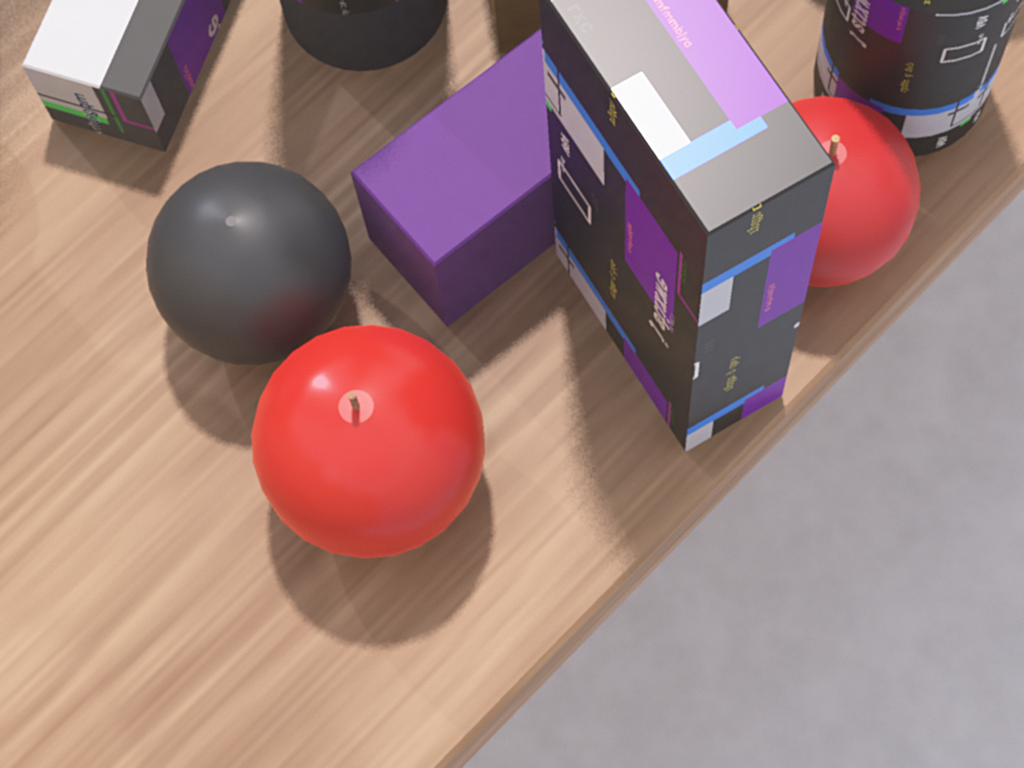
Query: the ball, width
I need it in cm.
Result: Roughly 6.5 centimeters
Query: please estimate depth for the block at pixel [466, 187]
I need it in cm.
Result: Roughly 64.9 centimeters
